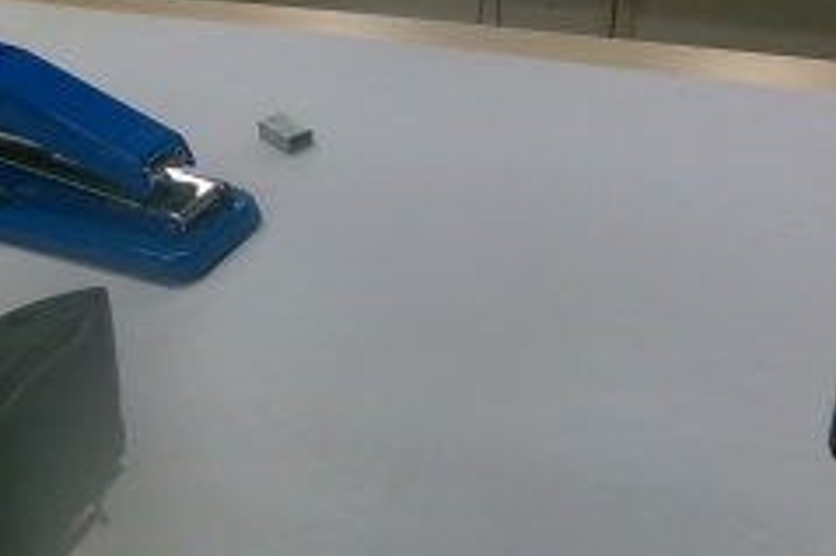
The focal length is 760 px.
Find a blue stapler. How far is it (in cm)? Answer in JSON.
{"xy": [64, 180], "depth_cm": 26.5}
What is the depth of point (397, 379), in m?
0.212
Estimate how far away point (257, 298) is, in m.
0.243
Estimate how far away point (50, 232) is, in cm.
26.1
